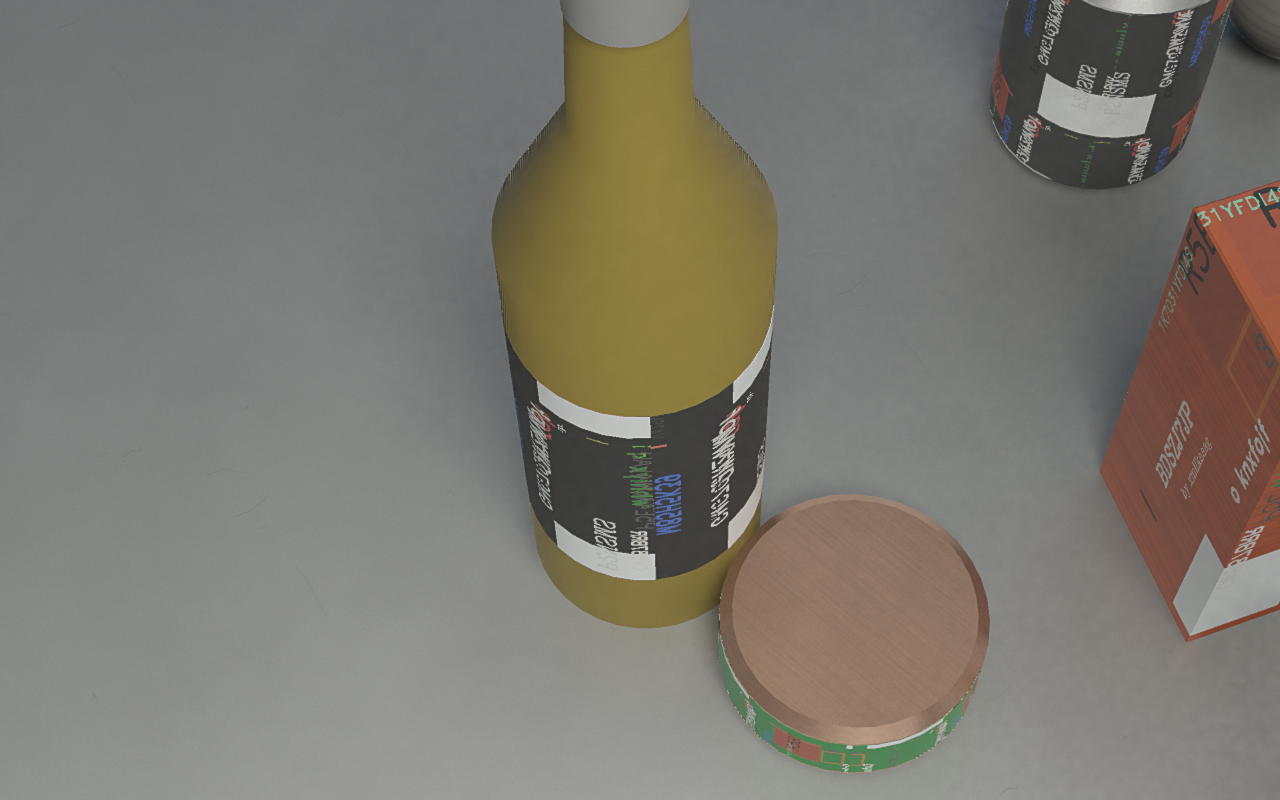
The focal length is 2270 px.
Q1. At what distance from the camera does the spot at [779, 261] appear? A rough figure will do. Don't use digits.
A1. eighty-one centimetres

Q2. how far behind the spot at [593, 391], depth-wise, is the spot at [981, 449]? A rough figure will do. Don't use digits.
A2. seventeen centimetres

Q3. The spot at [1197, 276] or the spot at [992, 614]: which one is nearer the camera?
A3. the spot at [1197, 276]

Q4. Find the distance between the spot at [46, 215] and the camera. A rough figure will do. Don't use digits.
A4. eighty-three centimetres

